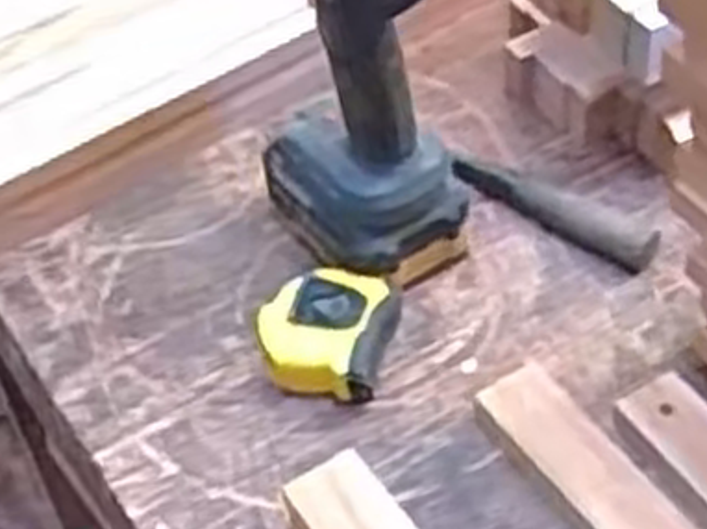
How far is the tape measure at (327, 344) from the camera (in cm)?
75.3
